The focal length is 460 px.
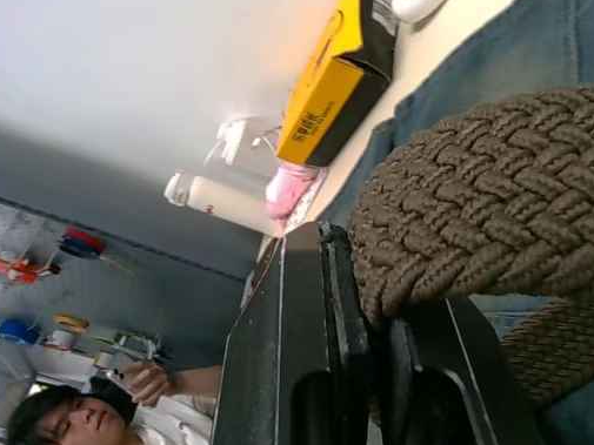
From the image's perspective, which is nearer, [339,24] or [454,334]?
[454,334]

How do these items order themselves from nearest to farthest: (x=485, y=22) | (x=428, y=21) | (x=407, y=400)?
(x=407, y=400) → (x=485, y=22) → (x=428, y=21)

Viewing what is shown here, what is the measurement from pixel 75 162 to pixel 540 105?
1053 millimetres

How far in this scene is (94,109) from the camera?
862 mm

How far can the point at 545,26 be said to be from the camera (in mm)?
251

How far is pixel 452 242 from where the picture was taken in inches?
2.30

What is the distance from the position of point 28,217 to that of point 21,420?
0.489 meters

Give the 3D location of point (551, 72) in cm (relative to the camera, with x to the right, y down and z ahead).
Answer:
(13.3, -7.9, 23.2)

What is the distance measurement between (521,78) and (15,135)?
3.214ft

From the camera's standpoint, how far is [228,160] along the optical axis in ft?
2.751

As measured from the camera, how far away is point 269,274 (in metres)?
0.070

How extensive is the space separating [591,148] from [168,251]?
35.94 inches

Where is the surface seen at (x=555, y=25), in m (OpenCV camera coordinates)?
(0.142, -0.108, 0.242)

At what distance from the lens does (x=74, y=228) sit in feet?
2.820

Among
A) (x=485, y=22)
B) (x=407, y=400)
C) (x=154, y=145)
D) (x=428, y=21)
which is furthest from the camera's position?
(x=154, y=145)

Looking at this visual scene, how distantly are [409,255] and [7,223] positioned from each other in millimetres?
968

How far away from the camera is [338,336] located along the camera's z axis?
0.198 ft

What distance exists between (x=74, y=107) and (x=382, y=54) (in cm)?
60.8

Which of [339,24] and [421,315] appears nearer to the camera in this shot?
[421,315]

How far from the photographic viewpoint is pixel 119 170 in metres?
0.985

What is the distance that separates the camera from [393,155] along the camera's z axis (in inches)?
2.96

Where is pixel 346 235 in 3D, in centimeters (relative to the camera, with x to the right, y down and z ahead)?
(0.9, 0.2, 7.8)
